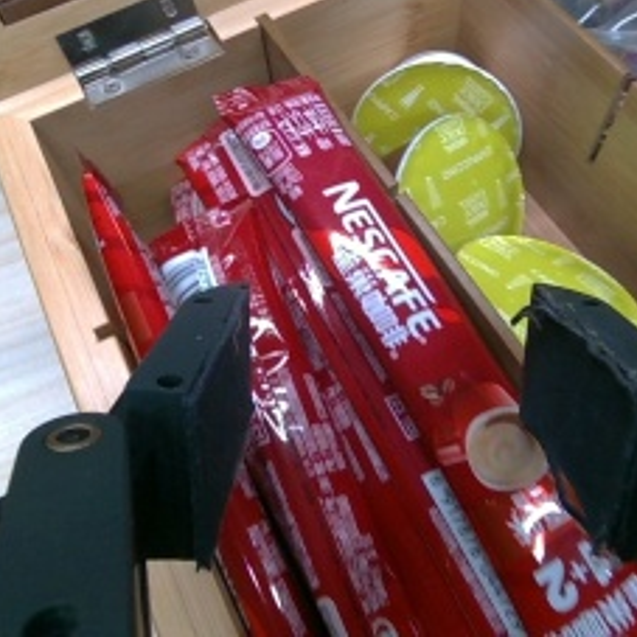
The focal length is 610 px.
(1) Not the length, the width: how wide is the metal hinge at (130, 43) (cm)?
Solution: The metal hinge at (130, 43): about 2.1 centimetres.
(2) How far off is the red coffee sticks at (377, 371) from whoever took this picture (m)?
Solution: Close to 0.121 metres.
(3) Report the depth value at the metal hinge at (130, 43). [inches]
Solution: I'd estimate 6.6 inches.
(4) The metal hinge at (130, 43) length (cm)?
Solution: around 3.8 centimetres
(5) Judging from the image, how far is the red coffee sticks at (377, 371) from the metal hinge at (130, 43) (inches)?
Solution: About 4.6 inches.
